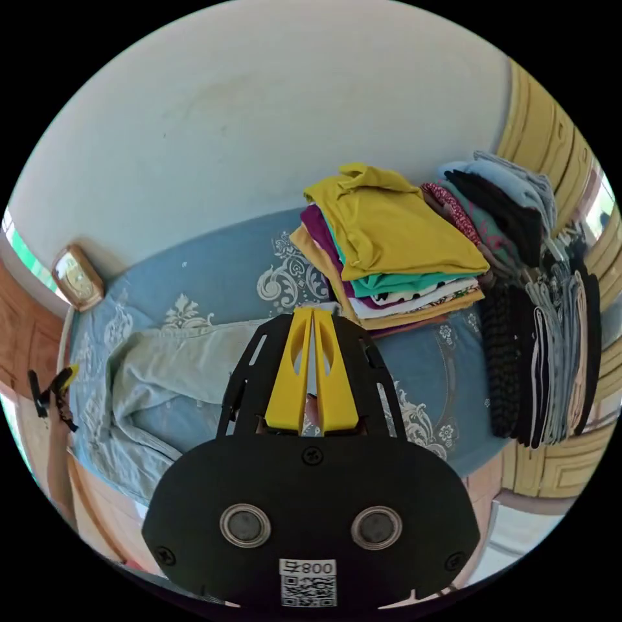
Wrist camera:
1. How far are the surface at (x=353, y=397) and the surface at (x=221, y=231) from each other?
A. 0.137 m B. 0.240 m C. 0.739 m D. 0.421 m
C
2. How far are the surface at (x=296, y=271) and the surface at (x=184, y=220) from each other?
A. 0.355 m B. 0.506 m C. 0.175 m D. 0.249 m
B
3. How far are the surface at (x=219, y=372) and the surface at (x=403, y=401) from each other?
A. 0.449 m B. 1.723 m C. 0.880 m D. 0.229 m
A
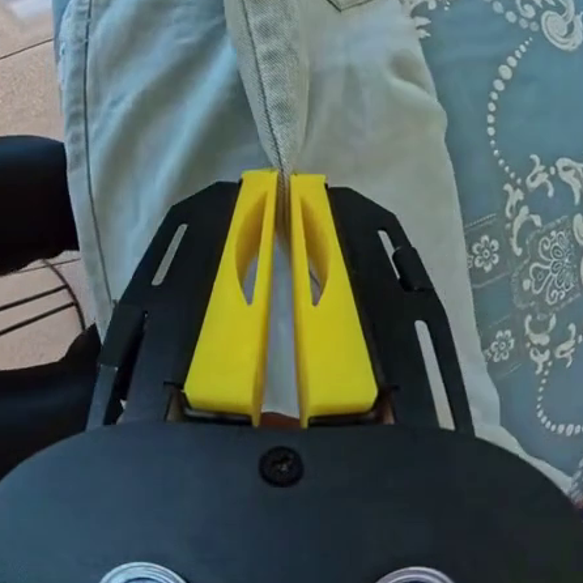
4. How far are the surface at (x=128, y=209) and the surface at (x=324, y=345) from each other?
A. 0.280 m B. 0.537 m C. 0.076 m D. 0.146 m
A
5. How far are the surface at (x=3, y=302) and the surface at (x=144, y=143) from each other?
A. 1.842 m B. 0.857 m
B
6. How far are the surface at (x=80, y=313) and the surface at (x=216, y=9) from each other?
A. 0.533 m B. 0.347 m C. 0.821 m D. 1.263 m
C
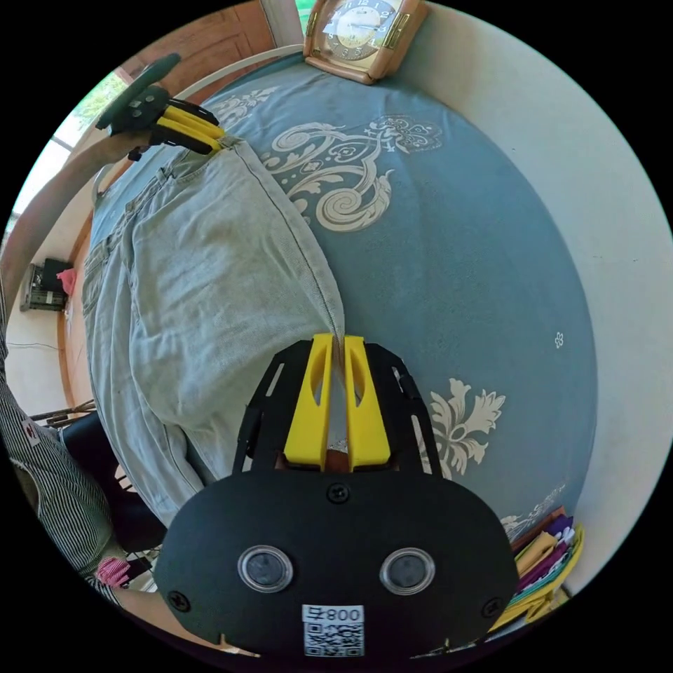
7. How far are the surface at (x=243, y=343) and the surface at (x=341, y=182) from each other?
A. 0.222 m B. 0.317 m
A
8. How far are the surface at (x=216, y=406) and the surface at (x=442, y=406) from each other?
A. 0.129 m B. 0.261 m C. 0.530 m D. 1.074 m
B
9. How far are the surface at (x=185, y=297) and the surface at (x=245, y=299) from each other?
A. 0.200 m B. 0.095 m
B
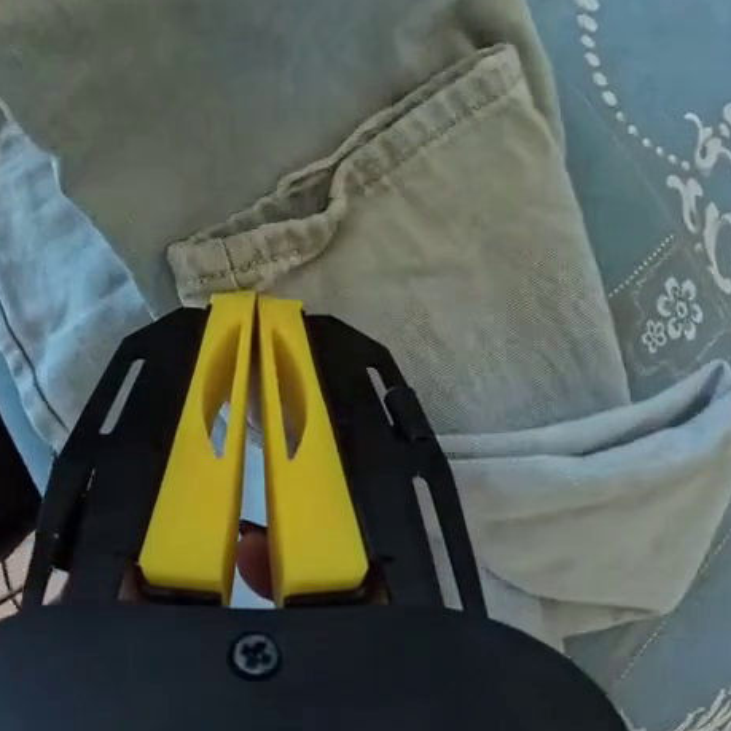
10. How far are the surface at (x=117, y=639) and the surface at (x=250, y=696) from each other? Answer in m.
0.018 m
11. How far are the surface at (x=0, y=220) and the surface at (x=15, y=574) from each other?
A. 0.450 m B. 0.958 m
B
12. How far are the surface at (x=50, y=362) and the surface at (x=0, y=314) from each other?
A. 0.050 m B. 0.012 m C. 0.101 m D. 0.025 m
A
